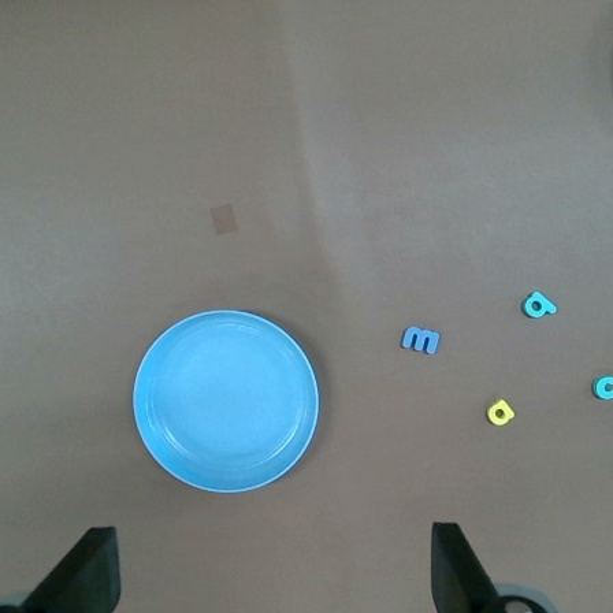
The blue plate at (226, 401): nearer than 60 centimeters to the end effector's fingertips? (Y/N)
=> Y
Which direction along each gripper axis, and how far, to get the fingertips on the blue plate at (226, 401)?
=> left by 8.3 centimeters, down by 4.9 centimeters, forward by 41.7 centimeters
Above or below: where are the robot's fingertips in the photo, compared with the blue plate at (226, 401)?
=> below
